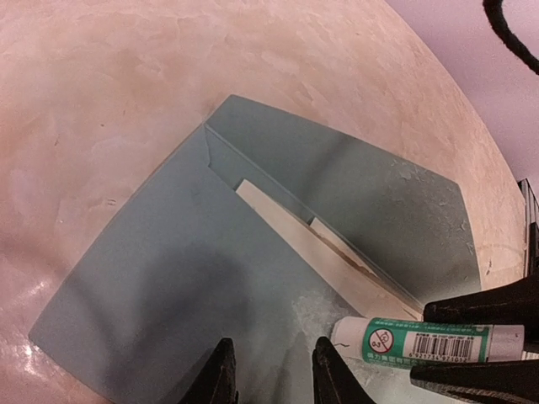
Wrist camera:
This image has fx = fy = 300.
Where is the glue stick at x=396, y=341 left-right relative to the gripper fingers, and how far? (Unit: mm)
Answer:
right 44 millimetres
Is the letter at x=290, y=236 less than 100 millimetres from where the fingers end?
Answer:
yes
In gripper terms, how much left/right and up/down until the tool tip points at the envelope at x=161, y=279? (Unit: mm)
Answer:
left 39 millimetres and up 22 millimetres
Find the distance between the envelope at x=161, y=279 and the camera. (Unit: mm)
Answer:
95 millimetres
